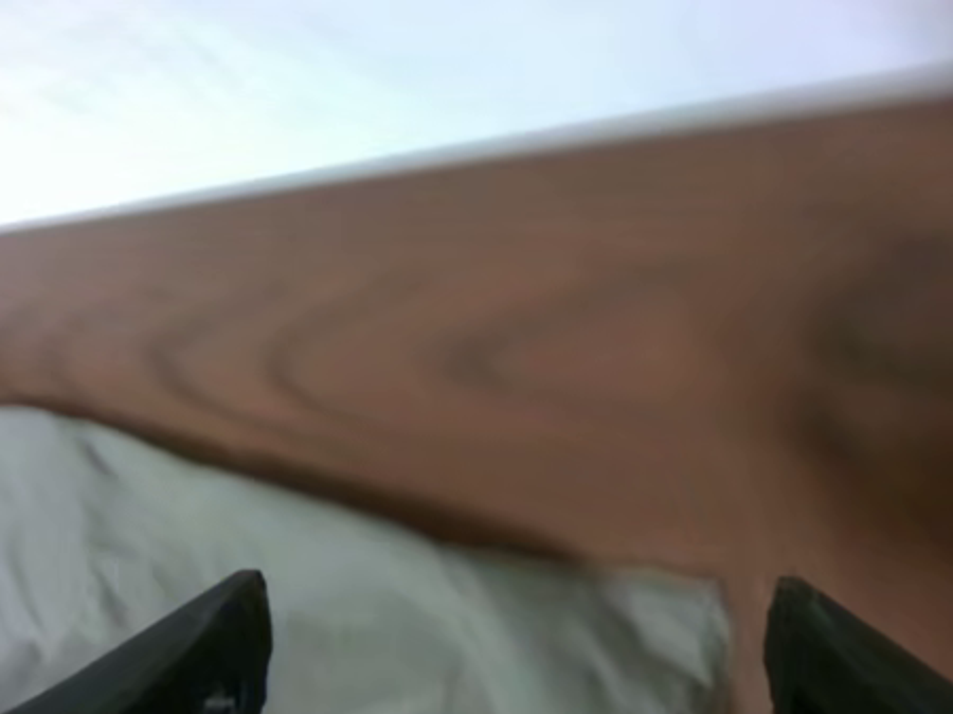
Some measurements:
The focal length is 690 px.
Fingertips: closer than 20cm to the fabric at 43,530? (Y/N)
N
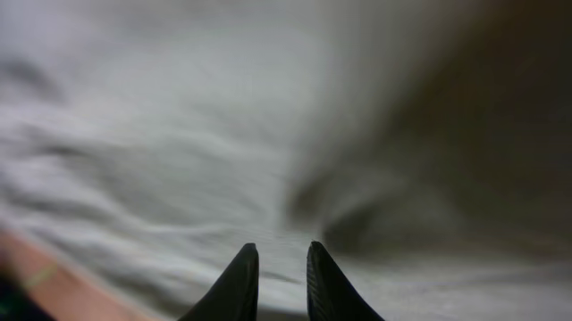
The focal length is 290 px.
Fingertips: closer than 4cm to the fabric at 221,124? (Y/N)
N
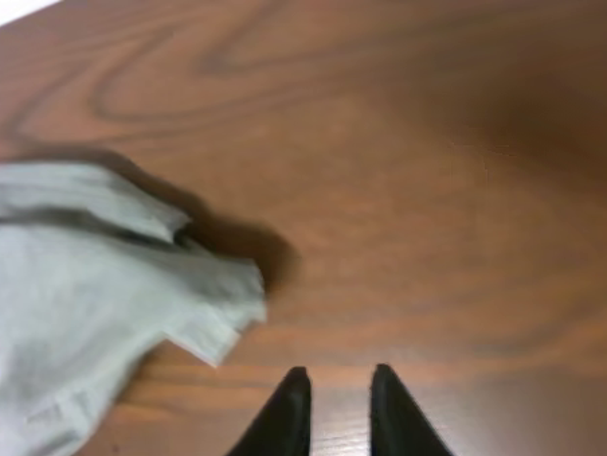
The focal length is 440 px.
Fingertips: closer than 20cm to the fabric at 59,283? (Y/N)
N
